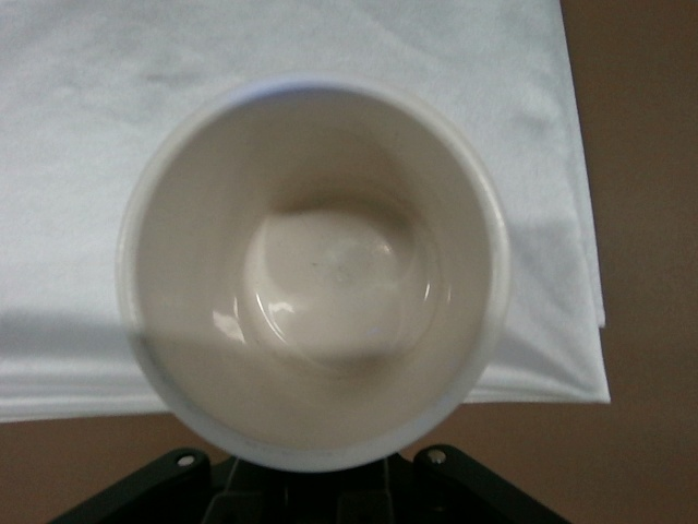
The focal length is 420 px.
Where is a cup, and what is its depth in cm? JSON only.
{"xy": [313, 257], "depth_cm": 18.6}
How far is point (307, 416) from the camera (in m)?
0.123
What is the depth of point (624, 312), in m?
0.229
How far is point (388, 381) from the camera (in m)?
0.158
